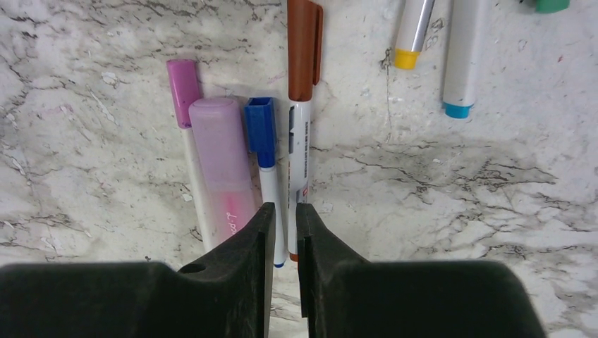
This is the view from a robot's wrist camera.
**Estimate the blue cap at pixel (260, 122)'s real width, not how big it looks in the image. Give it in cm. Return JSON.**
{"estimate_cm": 1.3}

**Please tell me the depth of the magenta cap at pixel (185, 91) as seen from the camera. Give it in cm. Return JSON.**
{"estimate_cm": 13.9}

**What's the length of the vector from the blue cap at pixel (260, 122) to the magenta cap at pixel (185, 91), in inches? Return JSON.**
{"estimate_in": 1.5}

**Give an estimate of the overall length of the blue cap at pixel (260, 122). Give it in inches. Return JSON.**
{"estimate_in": 1.3}

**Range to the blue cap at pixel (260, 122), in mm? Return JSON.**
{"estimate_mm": 139}

